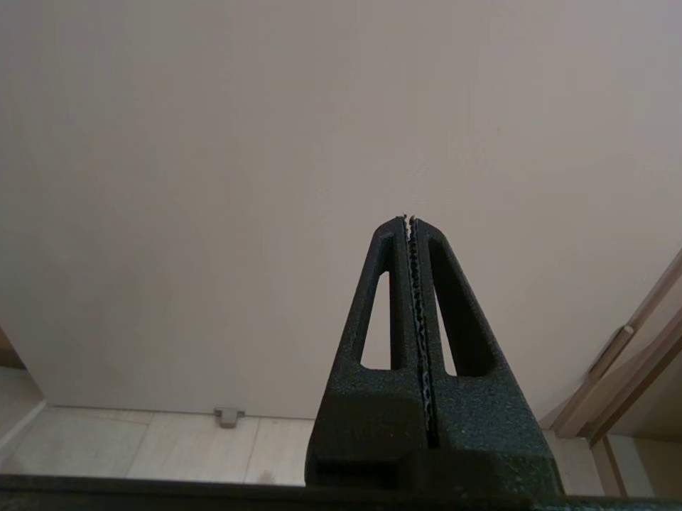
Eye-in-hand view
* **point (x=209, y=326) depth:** 702 mm
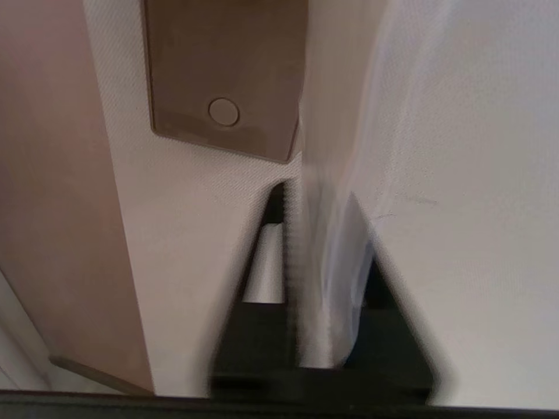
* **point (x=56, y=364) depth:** 875 mm
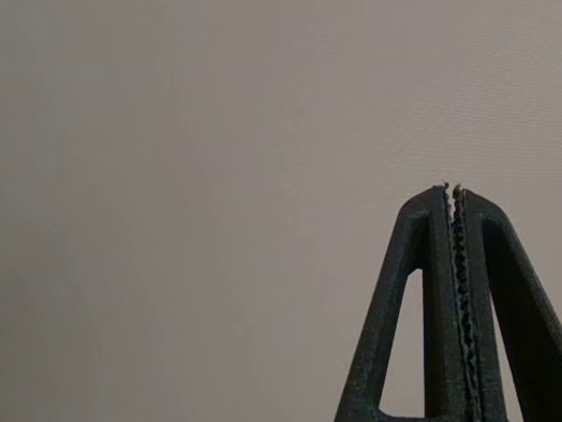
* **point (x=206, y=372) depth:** 716 mm
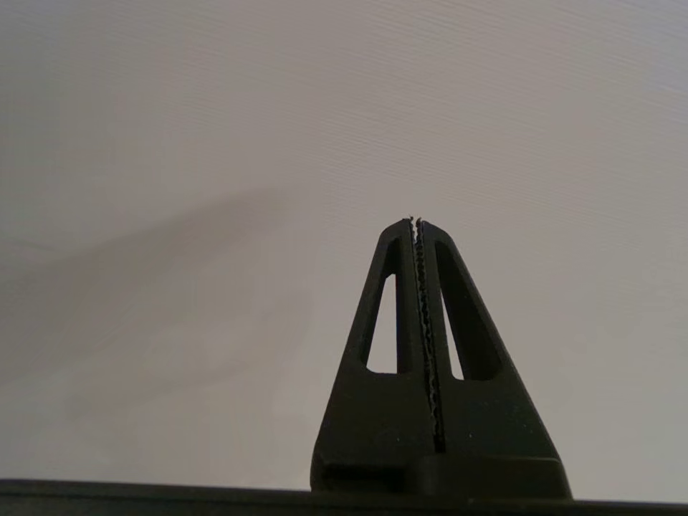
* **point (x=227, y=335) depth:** 245 mm
